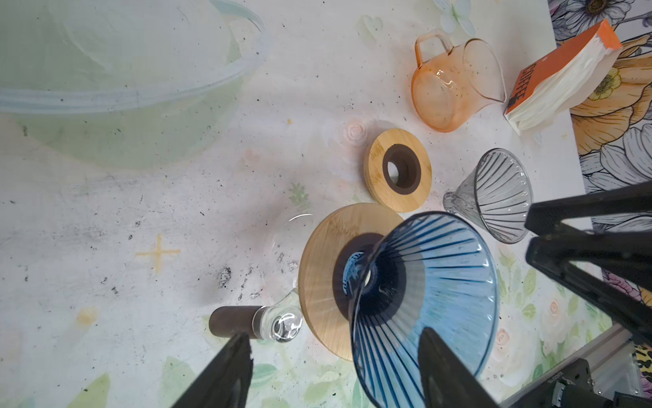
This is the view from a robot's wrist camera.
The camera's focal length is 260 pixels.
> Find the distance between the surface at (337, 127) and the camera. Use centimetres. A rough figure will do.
Roughly 33 centimetres from the viewpoint.
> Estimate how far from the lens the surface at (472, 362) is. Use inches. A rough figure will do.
Roughly 5 inches.
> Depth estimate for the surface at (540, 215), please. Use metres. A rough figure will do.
That's 0.14 metres.
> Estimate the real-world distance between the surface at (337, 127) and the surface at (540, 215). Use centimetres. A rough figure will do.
My estimate is 24 centimetres.
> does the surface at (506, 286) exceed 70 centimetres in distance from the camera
Nope
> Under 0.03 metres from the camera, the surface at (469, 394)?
Nope
